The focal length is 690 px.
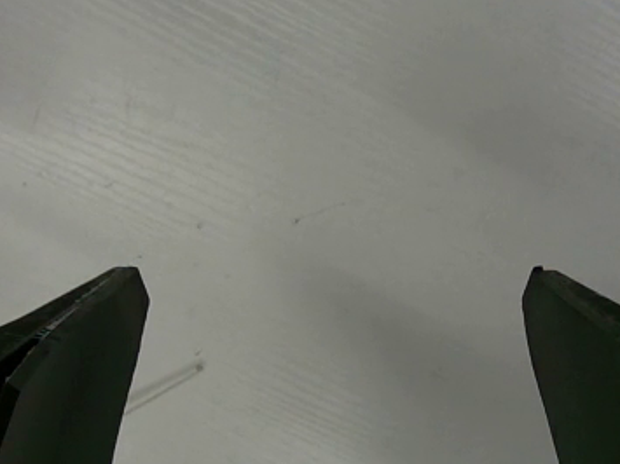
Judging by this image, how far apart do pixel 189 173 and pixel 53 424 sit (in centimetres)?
14.5

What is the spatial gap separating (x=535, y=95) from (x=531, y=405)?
0.111 meters

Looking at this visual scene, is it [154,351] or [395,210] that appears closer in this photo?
[395,210]

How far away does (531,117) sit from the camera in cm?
21.0

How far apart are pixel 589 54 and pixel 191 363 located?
0.180 m

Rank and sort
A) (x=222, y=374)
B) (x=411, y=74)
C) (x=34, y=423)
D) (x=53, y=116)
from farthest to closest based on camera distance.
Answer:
(x=222, y=374) → (x=53, y=116) → (x=411, y=74) → (x=34, y=423)

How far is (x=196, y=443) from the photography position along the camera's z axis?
285mm

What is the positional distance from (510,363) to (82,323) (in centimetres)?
16.7

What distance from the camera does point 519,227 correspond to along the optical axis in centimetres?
22.3

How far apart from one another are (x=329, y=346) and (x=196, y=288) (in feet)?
0.175

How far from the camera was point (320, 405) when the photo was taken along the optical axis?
0.265m

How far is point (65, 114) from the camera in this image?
9.64 inches

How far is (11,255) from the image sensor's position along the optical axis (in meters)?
0.272

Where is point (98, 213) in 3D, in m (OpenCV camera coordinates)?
(-0.078, -0.007, 0.257)

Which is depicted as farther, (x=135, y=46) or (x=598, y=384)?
(x=135, y=46)

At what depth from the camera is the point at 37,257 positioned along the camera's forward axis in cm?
26.9

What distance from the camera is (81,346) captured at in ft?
0.385

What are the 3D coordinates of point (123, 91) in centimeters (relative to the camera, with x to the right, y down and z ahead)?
(-6.4, -4.9, 23.7)

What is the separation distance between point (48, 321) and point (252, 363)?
0.523ft

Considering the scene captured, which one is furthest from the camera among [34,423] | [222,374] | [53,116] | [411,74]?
[222,374]

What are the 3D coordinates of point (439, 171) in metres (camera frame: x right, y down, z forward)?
(0.042, -0.020, 0.223)

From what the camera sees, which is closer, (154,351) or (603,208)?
(603,208)

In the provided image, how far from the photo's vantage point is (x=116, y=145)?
0.803 feet
